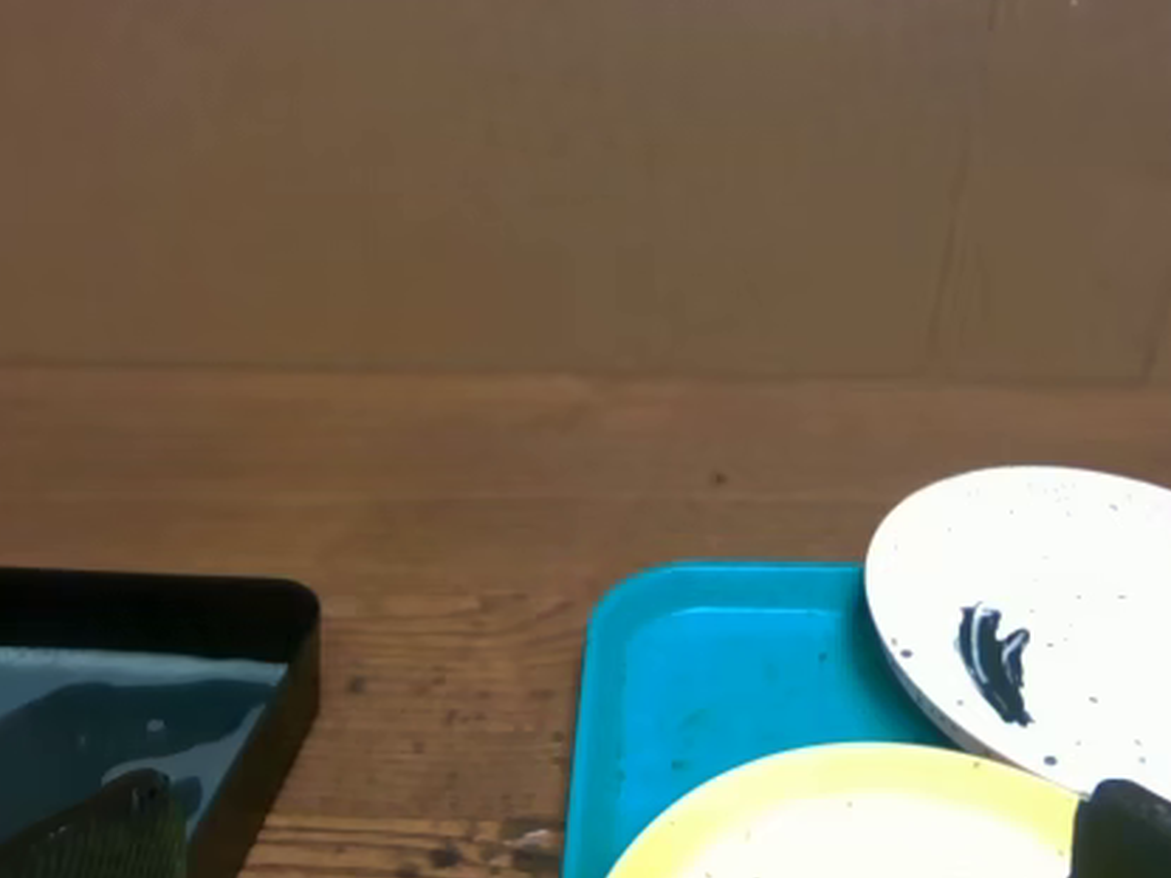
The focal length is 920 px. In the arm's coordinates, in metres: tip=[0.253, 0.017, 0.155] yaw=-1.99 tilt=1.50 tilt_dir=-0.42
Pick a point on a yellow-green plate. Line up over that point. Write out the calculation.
Yellow-green plate: at (856, 876)
Going straight down, the gripper lands: below the image
Gap right in the image ~ 0.070 m
Gap up in the image ~ 0.113 m
Image right, in the arm's axes = (cos(yaw), sin(yaw)) = (cos(-1.99), sin(-1.99)) = (-0.407, -0.913)
Image up, in the arm's axes = (-sin(yaw), cos(yaw)) = (0.913, -0.407)
Move = gap right * image right + gap up * image up = 0.070 * (-0.407, -0.913) + 0.113 * (0.913, -0.407) = (0.075, -0.110) m
New position = tip + move = (0.253, 0.017) + (0.075, -0.110) = (0.328, -0.093) m
Length of the move = sqrt(0.075**2 + (-0.110)**2) = 0.133 m
Lined up to begin with (within 0.02 m)? 0.133 >= 0.02, so no
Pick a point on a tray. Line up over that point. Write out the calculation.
Tray: at (709, 678)
Going straight down, the gripper lands: below the image
Gap right in the image ~ 0.032 m
Gap up in the image ~ 0.205 m
Image right, in the arm's axes = (cos(yaw), sin(yaw)) = (cos(-1.99), sin(-1.99)) = (-0.407, -0.913)
Image up, in the arm's axes = (-sin(yaw), cos(yaw)) = (0.913, -0.407)
Move = gap right * image right + gap up * image up = 0.032 * (-0.407, -0.913) + 0.205 * (0.913, -0.407) = (0.174, -0.113) m
New position = tip + move = (0.253, 0.017) + (0.174, -0.113) = (0.427, -0.096) m
Length of the move = sqrt(0.174**2 + (-0.113)**2) = 0.207 m
Lined up to begin with (within 0.02 m)? 0.207 >= 0.02, so no
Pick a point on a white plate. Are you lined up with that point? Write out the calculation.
White plate: at (1138, 642)
Going straight down, the gripper lands: below the image
Gap right in the image ~ 0.203 m
Gap up in the image ~ 0.220 m
Image right, in the arm's axes = (cos(yaw), sin(yaw)) = (cos(-1.99), sin(-1.99)) = (-0.407, -0.913)
Image up, in the arm's axes = (-sin(yaw), cos(yaw)) = (0.913, -0.407)
Move = gap right * image right + gap up * image up = 0.203 * (-0.407, -0.913) + 0.220 * (0.913, -0.407) = (0.118, -0.275) m
New position = tip + move = (0.253, 0.017) + (0.118, -0.275) = (0.371, -0.258) m
Length of the move = sqrt(0.118**2 + (-0.275)**2) = 0.299 m
Lined up (within 0.02 m)? 0.299 >= 0.02, so no
